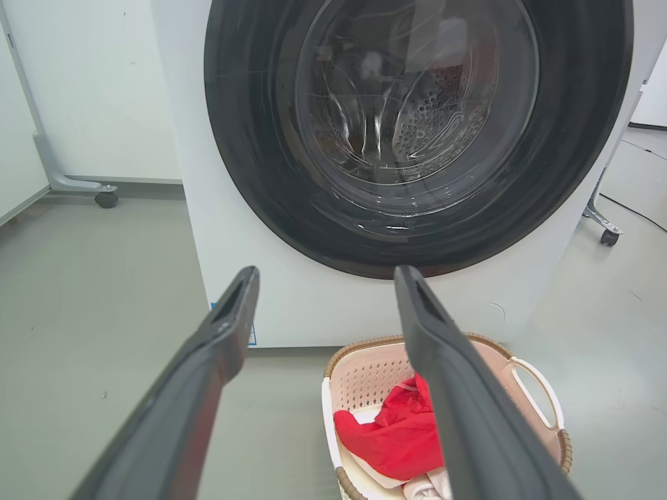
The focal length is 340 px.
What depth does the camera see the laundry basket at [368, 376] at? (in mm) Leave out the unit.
530
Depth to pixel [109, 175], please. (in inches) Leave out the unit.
45.7
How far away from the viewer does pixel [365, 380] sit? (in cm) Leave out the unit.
53.1
